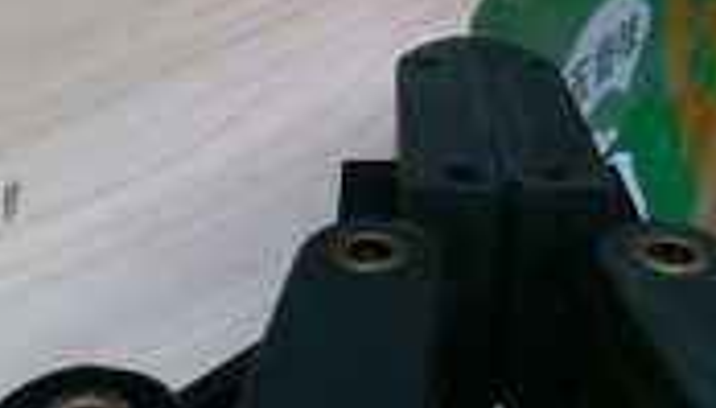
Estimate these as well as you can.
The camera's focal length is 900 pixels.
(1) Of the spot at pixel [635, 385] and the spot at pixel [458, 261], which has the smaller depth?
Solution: The spot at pixel [635, 385]
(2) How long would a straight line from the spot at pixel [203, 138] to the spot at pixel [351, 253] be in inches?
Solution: 10.2 inches
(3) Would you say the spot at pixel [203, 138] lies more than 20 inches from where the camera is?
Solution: No
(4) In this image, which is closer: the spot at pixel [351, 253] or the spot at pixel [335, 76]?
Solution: The spot at pixel [351, 253]
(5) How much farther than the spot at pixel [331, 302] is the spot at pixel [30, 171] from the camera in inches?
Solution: 9.9 inches
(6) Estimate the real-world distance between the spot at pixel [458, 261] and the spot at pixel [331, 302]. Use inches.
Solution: 0.9 inches
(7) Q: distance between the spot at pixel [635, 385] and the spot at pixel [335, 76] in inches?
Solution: 11.1 inches
